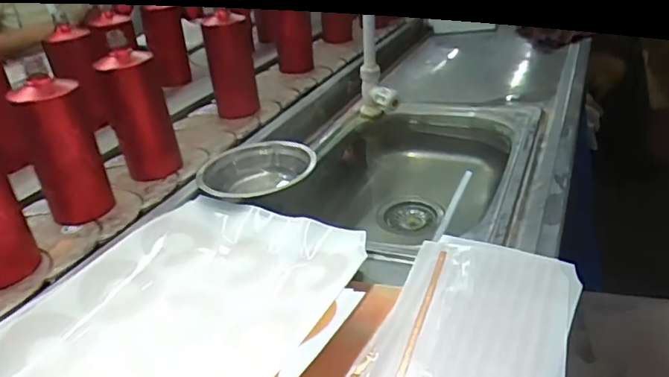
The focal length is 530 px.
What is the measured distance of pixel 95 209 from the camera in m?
0.729

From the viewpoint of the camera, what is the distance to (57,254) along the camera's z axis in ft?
2.166

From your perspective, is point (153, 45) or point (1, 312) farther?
point (153, 45)

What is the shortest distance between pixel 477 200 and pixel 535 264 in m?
0.231

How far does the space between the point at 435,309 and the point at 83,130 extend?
0.497 metres

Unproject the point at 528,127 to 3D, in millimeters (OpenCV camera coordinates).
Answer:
(316, -100, 857)

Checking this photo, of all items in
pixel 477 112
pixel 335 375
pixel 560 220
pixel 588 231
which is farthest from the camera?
pixel 588 231

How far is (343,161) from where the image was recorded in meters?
0.941

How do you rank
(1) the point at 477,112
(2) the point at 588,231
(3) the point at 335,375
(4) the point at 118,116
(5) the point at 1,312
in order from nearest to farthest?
(3) the point at 335,375 < (5) the point at 1,312 < (4) the point at 118,116 < (1) the point at 477,112 < (2) the point at 588,231

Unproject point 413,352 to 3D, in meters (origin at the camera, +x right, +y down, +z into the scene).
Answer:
(0.071, 0.146, 0.470)

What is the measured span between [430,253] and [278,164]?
323 mm

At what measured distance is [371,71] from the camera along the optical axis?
0.999 meters

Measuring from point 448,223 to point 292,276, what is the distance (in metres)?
0.291

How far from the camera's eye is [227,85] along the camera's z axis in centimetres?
103.6

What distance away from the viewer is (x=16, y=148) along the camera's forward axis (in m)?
0.684

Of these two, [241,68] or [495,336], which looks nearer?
[495,336]

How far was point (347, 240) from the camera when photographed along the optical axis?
24.02 inches

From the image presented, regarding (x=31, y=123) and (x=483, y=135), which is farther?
(x=483, y=135)

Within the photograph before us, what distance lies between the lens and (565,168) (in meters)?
0.741

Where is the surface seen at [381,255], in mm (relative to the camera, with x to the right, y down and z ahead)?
(55, 78, 608)

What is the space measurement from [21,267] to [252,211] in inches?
10.88

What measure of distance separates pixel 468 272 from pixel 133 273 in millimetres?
377

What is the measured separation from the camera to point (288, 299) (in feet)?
1.821
